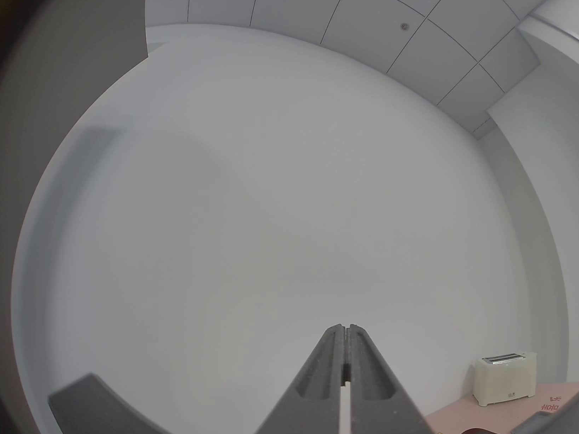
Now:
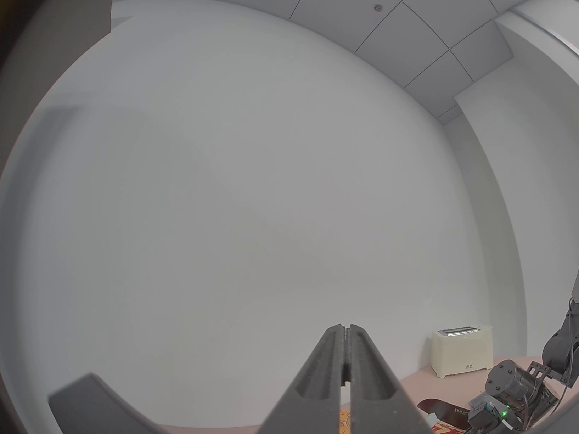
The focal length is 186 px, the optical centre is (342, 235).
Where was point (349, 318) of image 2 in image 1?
[403, 349]
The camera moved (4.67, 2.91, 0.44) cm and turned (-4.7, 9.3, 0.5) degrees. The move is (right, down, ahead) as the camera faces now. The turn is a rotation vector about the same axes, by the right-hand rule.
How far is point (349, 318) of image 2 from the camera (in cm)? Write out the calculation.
In image 1: (403, 349)
Lens distortion: too large to triangulate
Depth ≈ 31.8 cm
